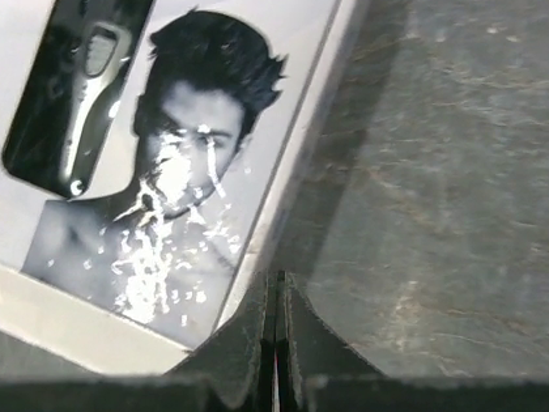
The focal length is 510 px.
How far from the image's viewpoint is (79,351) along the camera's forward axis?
0.787 feet

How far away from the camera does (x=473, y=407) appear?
32 mm

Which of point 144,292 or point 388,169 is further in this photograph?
point 388,169

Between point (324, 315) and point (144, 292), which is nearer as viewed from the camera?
point (144, 292)

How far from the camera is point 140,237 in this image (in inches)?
8.44

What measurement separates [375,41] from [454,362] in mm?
168

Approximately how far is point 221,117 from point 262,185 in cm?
3.2

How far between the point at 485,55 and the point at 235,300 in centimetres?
17.2

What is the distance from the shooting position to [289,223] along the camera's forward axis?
0.874 feet

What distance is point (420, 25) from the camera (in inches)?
10.18

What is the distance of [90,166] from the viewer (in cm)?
21.8

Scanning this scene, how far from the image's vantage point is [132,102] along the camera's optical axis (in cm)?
21.5

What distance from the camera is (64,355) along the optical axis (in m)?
0.25

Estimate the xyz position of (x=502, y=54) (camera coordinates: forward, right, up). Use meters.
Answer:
(0.252, 0.114, 0.075)

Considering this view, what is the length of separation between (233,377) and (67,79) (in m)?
0.18

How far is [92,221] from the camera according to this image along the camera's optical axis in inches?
8.57

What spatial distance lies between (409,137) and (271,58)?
90 millimetres

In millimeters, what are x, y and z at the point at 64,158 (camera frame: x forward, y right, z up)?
(220, -90, 20)

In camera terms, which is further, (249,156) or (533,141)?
(533,141)

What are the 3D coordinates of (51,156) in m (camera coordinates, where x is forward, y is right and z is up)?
(0.221, -0.096, 0.021)

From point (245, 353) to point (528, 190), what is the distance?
8.27 inches
